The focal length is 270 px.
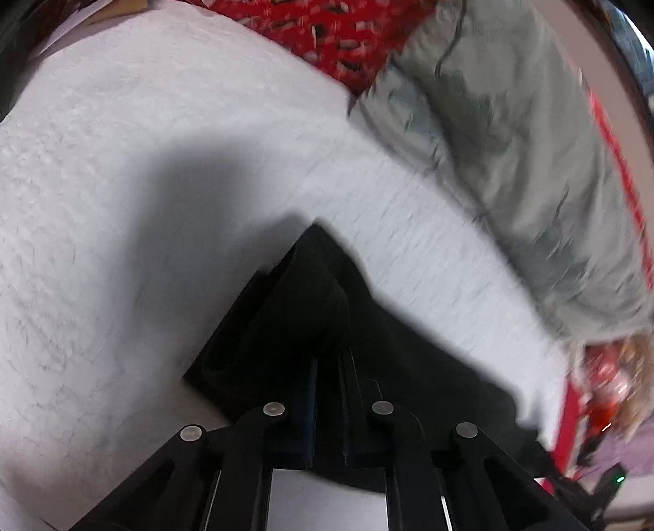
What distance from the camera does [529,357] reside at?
1.210ft

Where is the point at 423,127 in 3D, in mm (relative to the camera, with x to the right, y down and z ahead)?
(141, -206, 352)

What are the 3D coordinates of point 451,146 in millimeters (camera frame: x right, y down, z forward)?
(183, -178, 351)

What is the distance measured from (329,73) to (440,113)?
0.743ft

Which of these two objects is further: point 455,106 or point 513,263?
point 513,263

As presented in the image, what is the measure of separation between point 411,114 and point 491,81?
134mm

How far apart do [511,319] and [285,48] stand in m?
0.635

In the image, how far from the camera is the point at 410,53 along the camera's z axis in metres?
0.292

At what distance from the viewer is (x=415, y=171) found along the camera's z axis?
37.5cm

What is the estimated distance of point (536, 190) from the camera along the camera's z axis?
0.983 ft

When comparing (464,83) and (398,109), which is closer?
(464,83)

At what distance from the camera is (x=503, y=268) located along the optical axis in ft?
1.368

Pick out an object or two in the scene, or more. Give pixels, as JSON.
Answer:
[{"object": "white quilted bed", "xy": [102, 184]}]

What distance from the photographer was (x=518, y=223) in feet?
1.142

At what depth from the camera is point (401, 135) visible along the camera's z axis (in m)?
0.359

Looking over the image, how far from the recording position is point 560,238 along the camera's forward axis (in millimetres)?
311

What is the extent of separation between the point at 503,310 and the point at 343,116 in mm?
376
